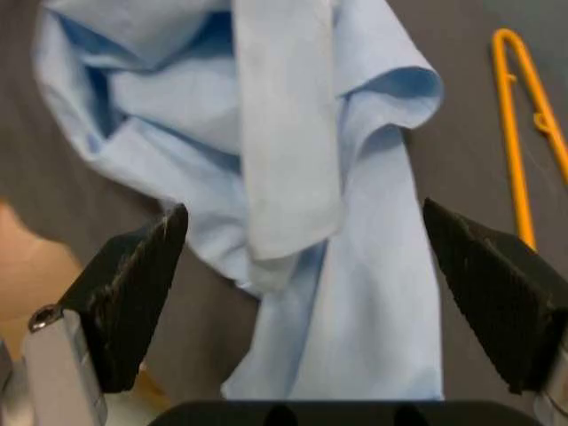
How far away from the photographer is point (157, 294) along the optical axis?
95 mm

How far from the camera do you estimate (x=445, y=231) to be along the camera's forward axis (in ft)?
0.34

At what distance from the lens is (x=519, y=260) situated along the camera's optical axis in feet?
0.26

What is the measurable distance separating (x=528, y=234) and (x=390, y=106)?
0.511 ft

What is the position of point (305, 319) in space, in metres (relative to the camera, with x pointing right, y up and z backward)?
(0.017, -0.053, -0.196)

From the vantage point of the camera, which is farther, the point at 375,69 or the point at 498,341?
the point at 375,69

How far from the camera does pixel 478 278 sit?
8.9 cm

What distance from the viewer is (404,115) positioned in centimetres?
22.2

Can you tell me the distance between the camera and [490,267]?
0.08 meters

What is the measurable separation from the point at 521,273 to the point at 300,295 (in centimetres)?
13.7

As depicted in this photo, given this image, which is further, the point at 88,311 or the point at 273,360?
the point at 273,360

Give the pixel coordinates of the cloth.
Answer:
(293, 177)

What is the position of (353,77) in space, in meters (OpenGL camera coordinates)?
(0.053, 0.075, -0.212)

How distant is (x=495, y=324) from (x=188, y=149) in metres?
0.18

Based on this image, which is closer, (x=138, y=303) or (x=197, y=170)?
(x=138, y=303)

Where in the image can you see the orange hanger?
(510, 133)

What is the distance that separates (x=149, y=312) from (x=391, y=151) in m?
0.21

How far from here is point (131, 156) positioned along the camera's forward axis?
0.623ft

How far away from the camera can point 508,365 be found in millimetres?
79
